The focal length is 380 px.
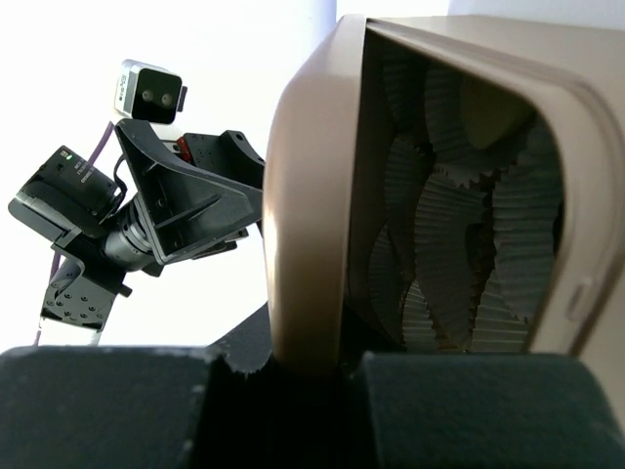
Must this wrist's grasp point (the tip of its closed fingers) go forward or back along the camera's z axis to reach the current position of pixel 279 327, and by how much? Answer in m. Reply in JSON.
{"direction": "back", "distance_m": 0.075}

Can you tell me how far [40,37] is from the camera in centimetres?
53.2

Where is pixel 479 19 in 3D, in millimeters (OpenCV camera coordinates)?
(68, -88, 155)

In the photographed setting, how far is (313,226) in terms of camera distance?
0.223 ft

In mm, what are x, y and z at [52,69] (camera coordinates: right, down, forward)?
(-385, -242, 557)

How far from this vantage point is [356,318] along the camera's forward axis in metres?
0.10

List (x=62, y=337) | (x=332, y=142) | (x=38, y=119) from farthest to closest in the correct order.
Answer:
1. (x=38, y=119)
2. (x=62, y=337)
3. (x=332, y=142)

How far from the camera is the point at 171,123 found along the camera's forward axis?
32.2 cm

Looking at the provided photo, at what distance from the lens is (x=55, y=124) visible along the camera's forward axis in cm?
59.9

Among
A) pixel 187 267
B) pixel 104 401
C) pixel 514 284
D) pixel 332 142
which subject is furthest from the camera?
pixel 187 267

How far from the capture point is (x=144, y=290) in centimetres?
77.9

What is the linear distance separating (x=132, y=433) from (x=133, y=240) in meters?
0.31

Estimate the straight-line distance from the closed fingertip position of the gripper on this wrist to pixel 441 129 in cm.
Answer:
9.2

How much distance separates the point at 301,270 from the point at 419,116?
0.17 m

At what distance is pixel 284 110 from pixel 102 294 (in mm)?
337

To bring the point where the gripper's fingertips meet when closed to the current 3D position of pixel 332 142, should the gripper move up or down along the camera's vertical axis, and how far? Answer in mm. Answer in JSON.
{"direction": "up", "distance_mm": 34}

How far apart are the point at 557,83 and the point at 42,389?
0.276 ft

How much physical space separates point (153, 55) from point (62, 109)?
0.17m

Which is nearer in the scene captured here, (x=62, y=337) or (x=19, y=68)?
(x=62, y=337)

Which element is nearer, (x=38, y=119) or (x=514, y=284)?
(x=514, y=284)

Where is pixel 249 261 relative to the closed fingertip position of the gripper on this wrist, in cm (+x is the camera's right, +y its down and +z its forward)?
(-13.1, 3.8, 64.2)

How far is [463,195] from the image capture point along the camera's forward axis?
0.18 meters

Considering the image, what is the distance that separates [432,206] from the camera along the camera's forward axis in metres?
0.19

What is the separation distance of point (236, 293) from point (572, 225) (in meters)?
0.81

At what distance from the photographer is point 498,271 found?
0.14 m

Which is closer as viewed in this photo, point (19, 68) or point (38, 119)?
point (19, 68)

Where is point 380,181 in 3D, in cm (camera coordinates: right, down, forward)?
(4.3, -3.4, 24.9)
